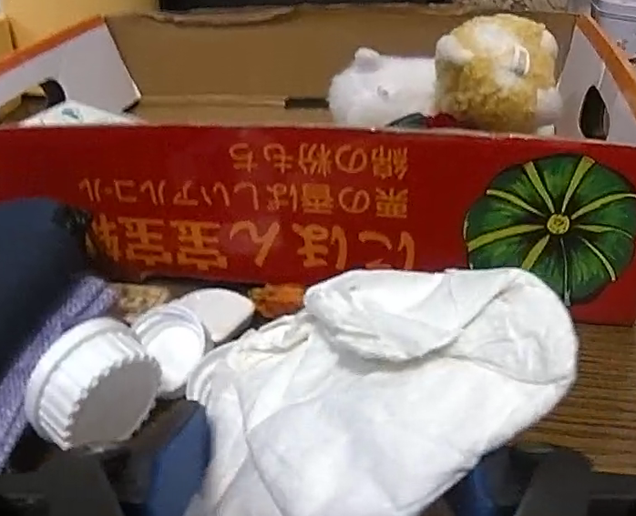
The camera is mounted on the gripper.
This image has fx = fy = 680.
**Question:** hey which is further back, the spot at pixel [120, 146] or the spot at pixel [12, 393]
**Answer:** The spot at pixel [120, 146]

**Question:** Is the white cloth bag at pixel [372, 419] nearer the camera than the red box at pixel [281, 209], or is it the reverse?
**Answer:** The white cloth bag

**Question:** What's the camera's distance to the spot at pixel [254, 43]?
**Answer:** 43.5 centimetres

**Question:** So how far away from us is the spot at pixel [18, 178] in this picture?
**Answer:** 25.0 centimetres

**Question:** Tell me how far into the scene the spot at pixel [446, 330] sits, measured from the camera.
**Answer:** 11.6 centimetres

**Question:** I'd like the distance from the camera to the spot at pixel [340, 207].
**Answer:** 22.6 centimetres

**Question:** Please determine how far apart the red box at pixel [281, 209] and the white cloth bag at pixel [372, 419] are.
**Answer:** 12.9 centimetres

**Question:** Please tell me the depth of the spot at pixel [217, 146] as seen from the camera.
**Answer:** 22.3 centimetres

